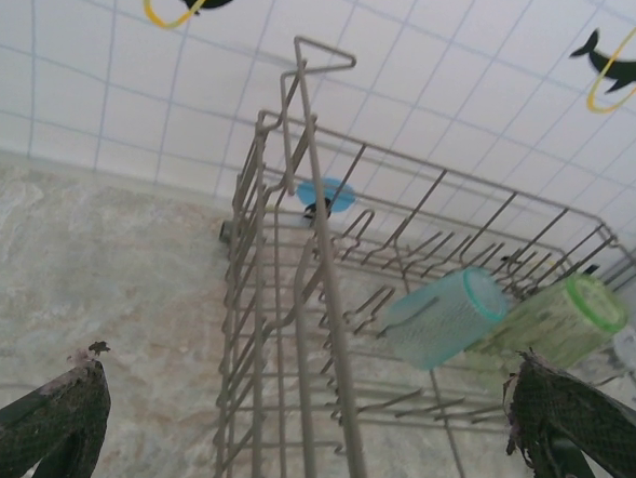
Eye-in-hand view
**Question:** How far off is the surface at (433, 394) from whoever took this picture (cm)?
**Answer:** About 47.0 centimetres from the camera.

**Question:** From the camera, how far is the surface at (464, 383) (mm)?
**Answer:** Close to 499 millimetres.

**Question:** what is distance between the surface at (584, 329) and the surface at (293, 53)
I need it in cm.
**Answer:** Straight line: 39.9 centimetres.

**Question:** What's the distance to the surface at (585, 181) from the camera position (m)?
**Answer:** The depth is 0.670 metres.

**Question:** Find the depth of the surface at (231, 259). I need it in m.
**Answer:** Approximately 0.477 metres.

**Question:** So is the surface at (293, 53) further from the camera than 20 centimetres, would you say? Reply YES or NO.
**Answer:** YES

